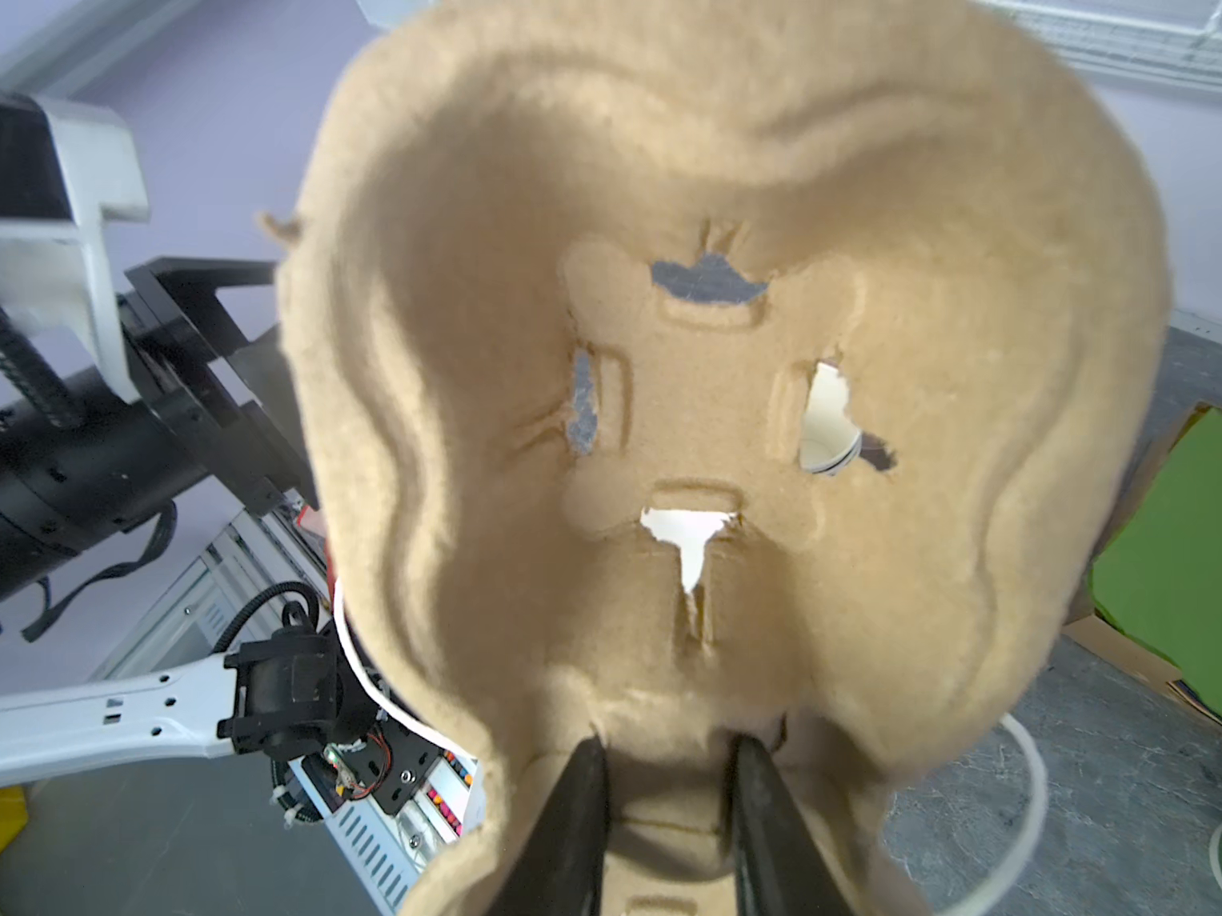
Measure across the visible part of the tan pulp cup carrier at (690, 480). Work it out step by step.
Actual size ≈ 9.5 cm
Edge pixels: (315, 480), (1118, 480)
Size in the image = 1118 - 315 = 803 px
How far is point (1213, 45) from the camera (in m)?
0.284
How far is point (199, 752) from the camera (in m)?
0.396
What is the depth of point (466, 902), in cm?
6.3
